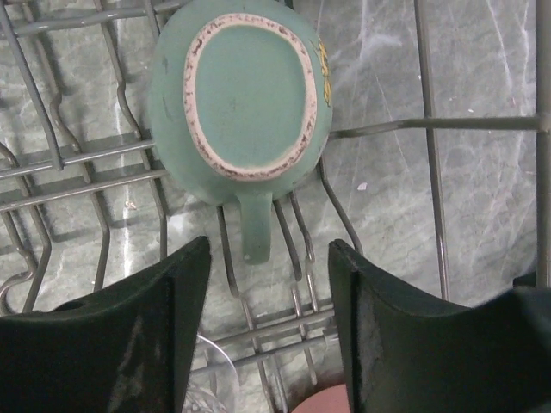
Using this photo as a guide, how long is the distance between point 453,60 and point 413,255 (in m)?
0.11

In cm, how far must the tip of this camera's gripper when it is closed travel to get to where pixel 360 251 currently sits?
6.9

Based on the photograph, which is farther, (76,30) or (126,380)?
(76,30)

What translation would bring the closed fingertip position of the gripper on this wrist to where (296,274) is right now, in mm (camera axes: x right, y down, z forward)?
(11, 23, 44)

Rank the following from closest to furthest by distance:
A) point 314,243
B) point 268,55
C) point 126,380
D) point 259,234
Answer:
point 126,380 → point 268,55 → point 259,234 → point 314,243

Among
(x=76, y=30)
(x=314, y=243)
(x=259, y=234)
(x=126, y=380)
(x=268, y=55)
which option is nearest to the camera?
(x=126, y=380)

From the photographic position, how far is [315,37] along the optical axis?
0.398 feet

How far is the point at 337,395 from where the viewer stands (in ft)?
0.68

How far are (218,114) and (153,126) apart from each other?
3.3 cm

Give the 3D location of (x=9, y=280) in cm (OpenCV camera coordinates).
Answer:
(-13.9, 3.9, 17.1)

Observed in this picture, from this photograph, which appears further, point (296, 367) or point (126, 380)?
point (296, 367)

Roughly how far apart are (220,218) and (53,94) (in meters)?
0.10

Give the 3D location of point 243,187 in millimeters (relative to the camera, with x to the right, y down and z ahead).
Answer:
(-13, -6, 115)

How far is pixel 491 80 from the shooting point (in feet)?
0.62

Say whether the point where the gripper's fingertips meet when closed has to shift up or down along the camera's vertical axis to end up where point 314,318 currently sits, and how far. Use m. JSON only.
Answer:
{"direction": "down", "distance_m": 0.051}

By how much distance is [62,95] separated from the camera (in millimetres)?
156

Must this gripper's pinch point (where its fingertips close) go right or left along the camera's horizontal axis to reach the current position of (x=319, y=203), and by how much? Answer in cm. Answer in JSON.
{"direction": "right", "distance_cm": 2.4}

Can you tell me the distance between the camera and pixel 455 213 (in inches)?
8.06

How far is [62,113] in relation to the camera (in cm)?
15.8

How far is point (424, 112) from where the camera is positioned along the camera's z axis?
187 mm

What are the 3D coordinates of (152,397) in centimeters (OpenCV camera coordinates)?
(-3.1, 4.7, 8.1)

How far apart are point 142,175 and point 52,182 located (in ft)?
0.14

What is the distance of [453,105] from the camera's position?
189 mm

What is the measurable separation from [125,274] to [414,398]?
15.9 cm

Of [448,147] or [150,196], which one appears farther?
[448,147]

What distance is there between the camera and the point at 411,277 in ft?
0.69

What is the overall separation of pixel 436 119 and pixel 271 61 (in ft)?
0.40
